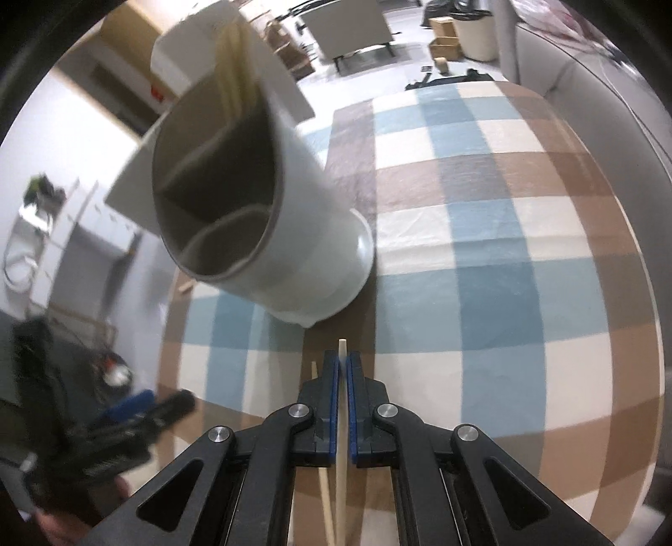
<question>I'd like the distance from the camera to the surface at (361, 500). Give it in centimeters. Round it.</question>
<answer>15 cm</answer>
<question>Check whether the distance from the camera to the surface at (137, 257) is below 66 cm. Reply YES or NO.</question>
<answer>NO</answer>
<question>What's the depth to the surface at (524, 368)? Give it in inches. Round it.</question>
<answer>6 in</answer>
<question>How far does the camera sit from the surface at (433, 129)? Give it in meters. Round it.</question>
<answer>0.24 m</answer>
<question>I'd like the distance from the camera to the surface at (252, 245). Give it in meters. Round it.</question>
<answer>0.13 m</answer>
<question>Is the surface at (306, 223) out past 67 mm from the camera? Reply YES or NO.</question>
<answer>YES</answer>
